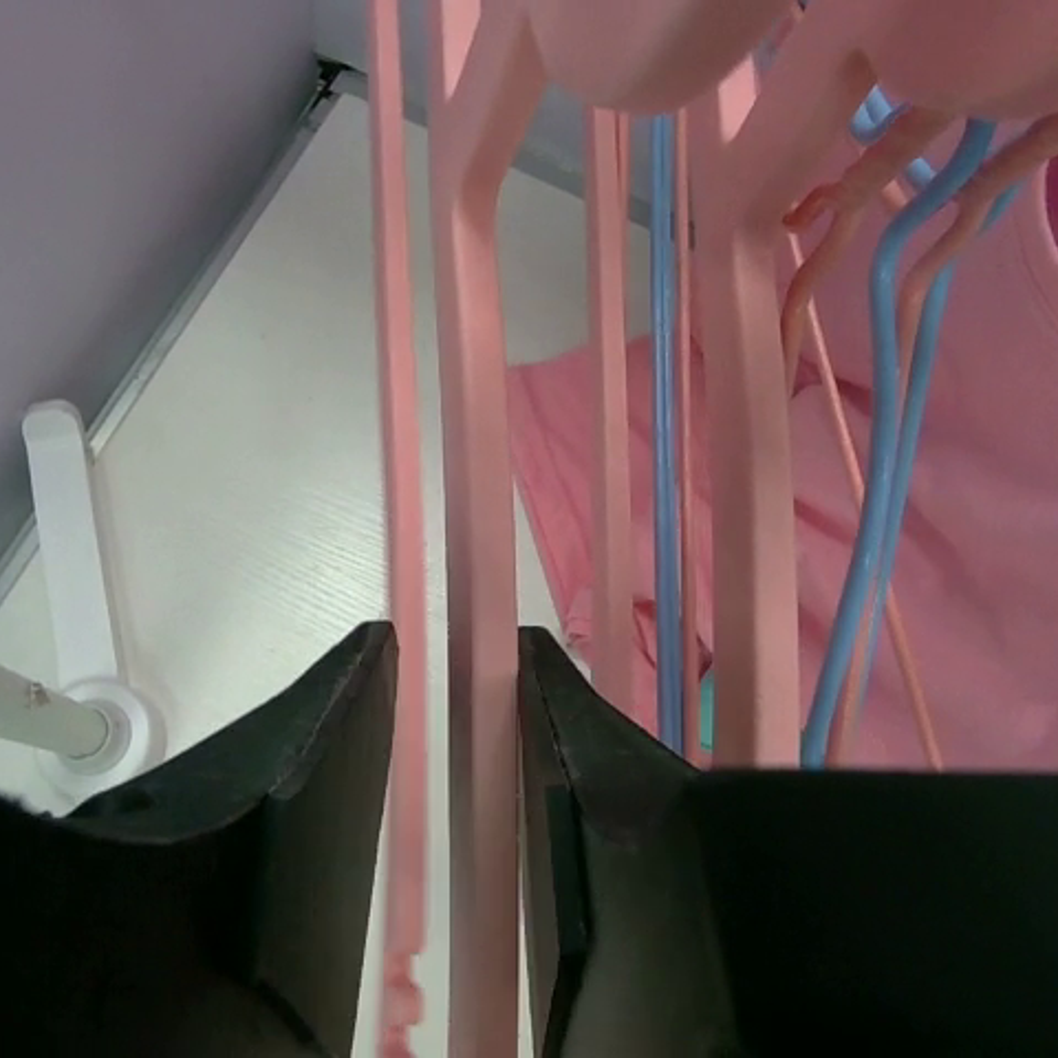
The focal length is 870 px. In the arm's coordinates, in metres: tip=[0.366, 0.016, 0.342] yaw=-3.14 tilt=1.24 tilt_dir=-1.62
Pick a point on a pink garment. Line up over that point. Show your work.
Pink garment: at (1010, 567)
Going straight down, the gripper lands at: (449, 640)
Error right in the picture ≈ 0.217 m
Error up in the picture ≈ 0.065 m
Picture right, in the arm's axes = (cos(yaw), sin(yaw)) = (cos(-3.14), sin(-3.14)) = (-1.000, -0.002)
Picture up, in the arm's axes = (-sin(yaw), cos(yaw)) = (0.002, -1.000)
Move = error right × picture right + error up × picture up = 0.217 × (-1.000, -0.002) + 0.065 × (0.002, -1.000) = (-0.217, -0.065) m
New position = tip + move = (0.366, 0.016) + (-0.217, -0.065) = (0.149, -0.049) m
Distance to move = √((-0.217)² + (-0.065)²) = 0.227 m
Lined up to begin with (within 0.02 m)? 0.227 ≥ 0.02, so no
